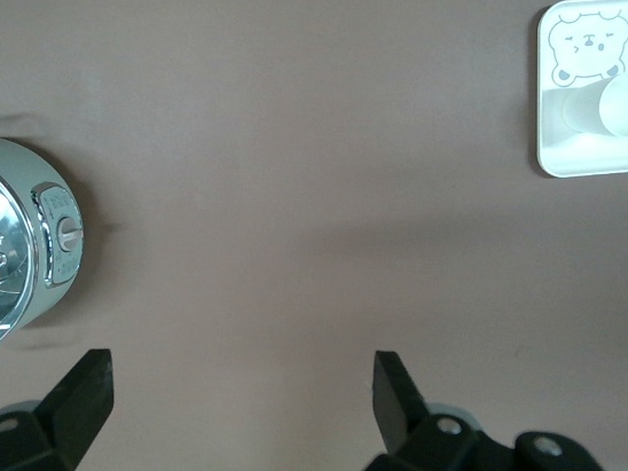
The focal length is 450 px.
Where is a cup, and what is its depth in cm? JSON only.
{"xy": [599, 109], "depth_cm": 53.4}
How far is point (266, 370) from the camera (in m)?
0.627
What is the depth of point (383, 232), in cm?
59.9
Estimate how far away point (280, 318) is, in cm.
61.6
